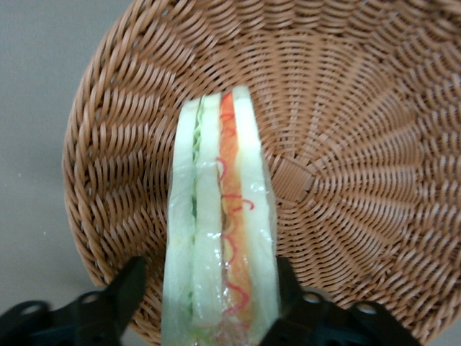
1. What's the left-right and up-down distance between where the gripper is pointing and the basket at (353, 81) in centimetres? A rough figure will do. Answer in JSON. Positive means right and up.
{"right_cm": 10, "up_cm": 11}
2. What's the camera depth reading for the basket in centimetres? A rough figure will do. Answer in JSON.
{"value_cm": 20}
